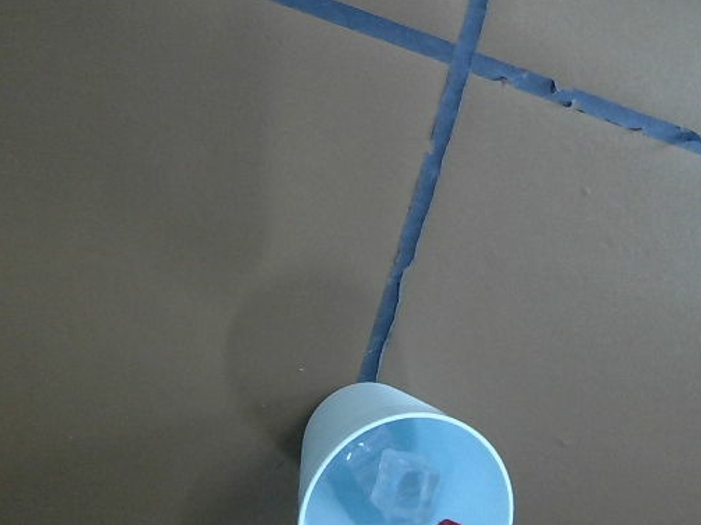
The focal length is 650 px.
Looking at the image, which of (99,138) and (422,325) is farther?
(422,325)

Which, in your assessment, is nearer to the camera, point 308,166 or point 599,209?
point 308,166

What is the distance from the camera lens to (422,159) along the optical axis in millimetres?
302

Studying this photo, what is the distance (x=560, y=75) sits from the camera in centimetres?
31.1

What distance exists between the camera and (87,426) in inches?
11.24

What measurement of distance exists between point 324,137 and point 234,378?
0.116 metres

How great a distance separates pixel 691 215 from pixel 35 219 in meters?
0.312

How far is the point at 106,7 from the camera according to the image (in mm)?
276

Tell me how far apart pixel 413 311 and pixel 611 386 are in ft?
0.370

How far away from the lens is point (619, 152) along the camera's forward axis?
31.9cm

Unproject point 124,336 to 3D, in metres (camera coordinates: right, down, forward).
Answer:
(-0.098, 0.032, 0.286)

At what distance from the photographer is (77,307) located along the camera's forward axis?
282 mm

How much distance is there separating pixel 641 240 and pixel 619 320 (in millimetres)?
43

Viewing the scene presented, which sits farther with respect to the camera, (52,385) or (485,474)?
(52,385)

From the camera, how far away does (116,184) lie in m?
0.281

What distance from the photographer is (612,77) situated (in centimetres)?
31.5

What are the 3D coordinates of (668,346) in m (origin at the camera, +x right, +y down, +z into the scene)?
(0.165, 0.043, 0.331)

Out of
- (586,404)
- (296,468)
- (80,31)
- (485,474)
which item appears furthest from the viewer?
(586,404)

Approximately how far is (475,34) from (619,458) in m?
0.226

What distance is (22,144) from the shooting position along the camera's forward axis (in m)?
0.274

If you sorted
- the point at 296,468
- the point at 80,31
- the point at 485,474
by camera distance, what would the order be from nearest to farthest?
the point at 485,474, the point at 80,31, the point at 296,468

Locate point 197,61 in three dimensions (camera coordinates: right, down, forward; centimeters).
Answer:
(-6.6, -8.7, 28.3)

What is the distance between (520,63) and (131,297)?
0.209 m
